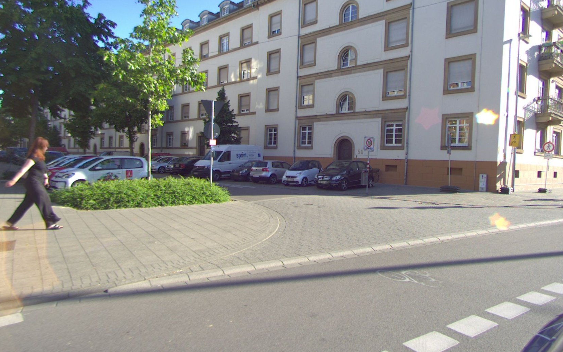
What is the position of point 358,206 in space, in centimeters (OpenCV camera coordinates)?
(256, 98, 1124)

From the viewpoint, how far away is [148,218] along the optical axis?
7.92m

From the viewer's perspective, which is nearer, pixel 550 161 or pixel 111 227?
pixel 111 227

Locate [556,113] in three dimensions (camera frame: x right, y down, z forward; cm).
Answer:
(1721, -375, 2131)

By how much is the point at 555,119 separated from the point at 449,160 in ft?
31.1

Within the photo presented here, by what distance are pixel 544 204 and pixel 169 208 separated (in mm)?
14128

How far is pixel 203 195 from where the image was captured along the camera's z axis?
1112 centimetres

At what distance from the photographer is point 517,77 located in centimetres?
1899

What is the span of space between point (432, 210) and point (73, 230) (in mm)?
9988

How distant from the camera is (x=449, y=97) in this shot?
19.6 meters

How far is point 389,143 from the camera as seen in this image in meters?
22.4

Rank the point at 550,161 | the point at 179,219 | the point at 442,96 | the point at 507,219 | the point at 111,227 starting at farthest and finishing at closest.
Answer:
the point at 550,161 → the point at 442,96 → the point at 507,219 → the point at 179,219 → the point at 111,227

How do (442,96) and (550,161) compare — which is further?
(550,161)

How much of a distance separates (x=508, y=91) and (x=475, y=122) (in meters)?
2.25

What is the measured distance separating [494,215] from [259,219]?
734cm

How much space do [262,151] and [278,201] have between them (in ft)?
51.1

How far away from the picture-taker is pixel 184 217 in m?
8.23

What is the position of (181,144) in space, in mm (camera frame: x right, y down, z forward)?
(-12013, -3685, 39898)

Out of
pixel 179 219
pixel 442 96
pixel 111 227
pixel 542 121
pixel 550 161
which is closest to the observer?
pixel 111 227

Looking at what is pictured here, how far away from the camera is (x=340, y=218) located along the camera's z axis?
9198mm

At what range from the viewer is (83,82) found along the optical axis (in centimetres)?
1668

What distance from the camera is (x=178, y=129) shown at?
132ft

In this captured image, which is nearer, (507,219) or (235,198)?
(507,219)
